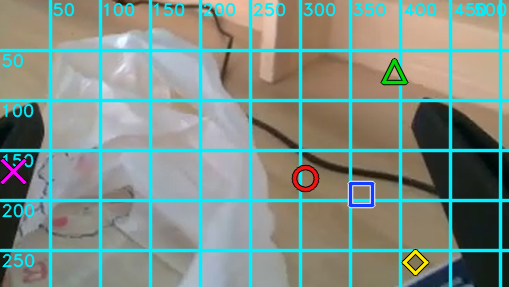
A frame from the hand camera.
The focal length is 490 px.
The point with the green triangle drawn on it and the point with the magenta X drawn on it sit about 21 inches from each other.
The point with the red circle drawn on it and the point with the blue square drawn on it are 2 inches apart.
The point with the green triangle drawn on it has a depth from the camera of 22 inches.
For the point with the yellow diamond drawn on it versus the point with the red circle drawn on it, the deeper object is the point with the red circle drawn on it.
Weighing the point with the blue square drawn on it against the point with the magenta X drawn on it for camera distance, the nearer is the point with the magenta X drawn on it.
